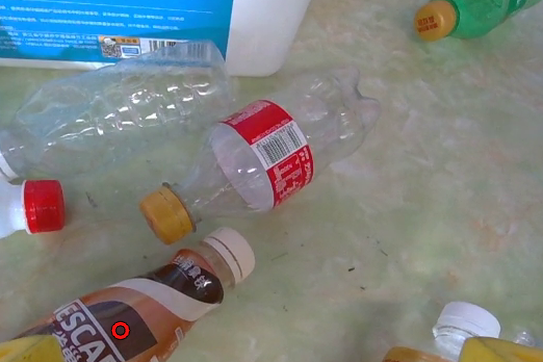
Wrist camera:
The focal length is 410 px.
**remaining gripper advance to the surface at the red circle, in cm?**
Around 6 centimetres

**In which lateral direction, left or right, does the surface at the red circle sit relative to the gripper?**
Left

